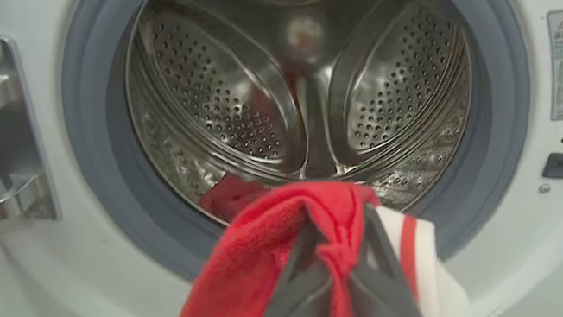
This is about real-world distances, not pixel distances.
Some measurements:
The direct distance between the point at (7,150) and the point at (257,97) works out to 429 mm.
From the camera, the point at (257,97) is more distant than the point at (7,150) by 387 mm.
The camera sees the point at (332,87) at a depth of 707 mm.
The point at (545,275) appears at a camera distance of 351 mm.
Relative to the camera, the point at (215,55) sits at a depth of 705 mm.
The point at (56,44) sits 311 mm from the camera.
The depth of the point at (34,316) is 404 mm.
